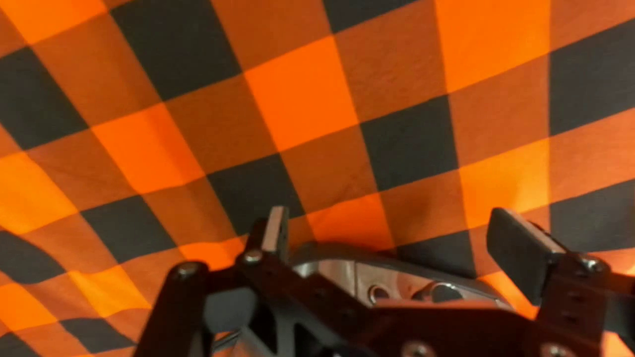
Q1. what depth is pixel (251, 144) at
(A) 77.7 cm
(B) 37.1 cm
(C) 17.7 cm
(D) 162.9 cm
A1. C

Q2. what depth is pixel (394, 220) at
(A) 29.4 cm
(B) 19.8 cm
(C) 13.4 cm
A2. B

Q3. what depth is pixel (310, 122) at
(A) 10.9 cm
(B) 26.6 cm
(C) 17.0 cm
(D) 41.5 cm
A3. C

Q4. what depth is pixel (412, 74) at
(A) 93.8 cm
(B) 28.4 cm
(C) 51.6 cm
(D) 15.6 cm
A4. D

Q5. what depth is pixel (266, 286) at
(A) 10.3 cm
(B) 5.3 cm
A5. A

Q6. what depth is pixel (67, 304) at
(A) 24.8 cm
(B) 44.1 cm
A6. A

